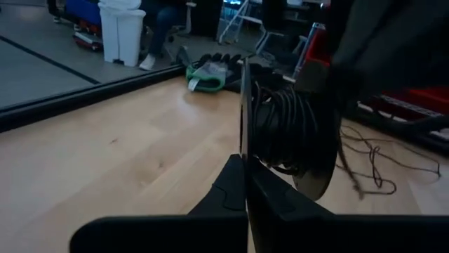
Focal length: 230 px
the black two-disc spool located at 312,178 left or right of hand = right
vertical aim offset for the black two-disc spool located at 312,178, gripper frame (millimeters; positive means up) = -6
